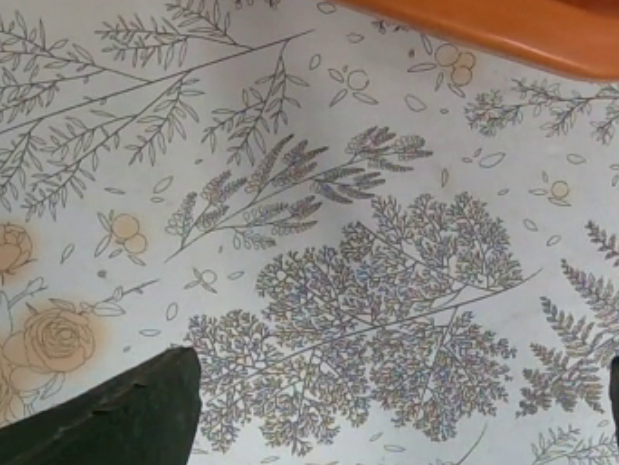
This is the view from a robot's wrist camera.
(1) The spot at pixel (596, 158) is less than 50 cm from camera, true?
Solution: yes
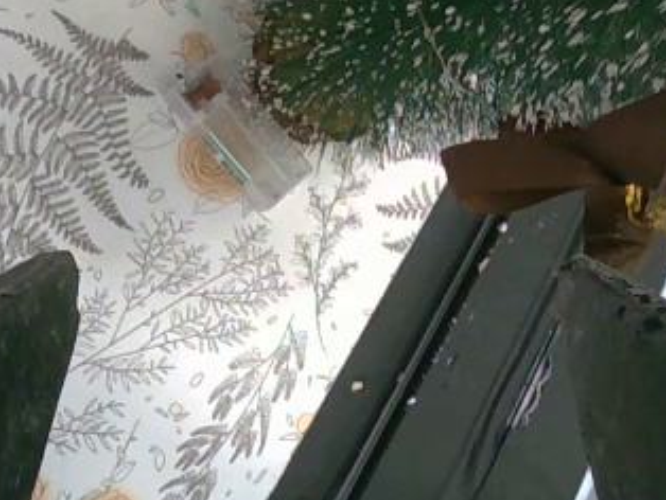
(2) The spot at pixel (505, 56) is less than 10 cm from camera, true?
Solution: no
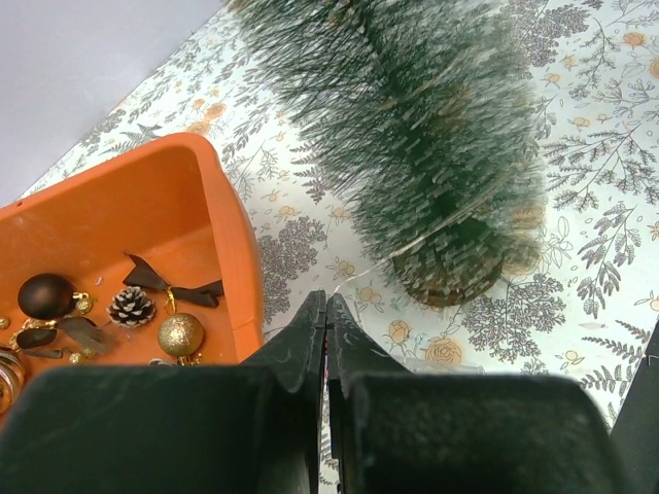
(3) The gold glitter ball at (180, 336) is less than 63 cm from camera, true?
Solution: yes
